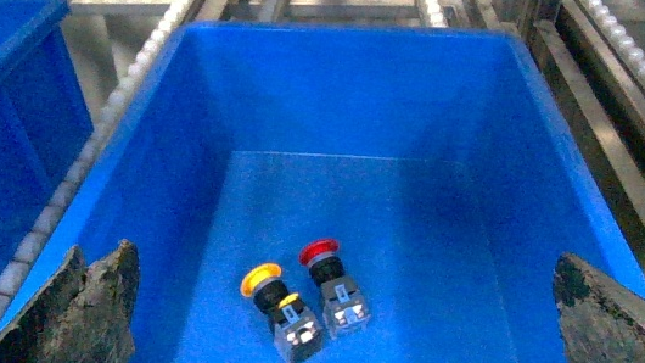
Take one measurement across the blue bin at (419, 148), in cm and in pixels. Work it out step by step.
Real size ≈ 34.2 cm
Opposite edges: (56, 231), (620, 233)
Apparent size = √((620 − 56)² + (233 − 231)²) = 564 px
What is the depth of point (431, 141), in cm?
56.5
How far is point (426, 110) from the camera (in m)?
0.541
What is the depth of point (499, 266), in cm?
44.8
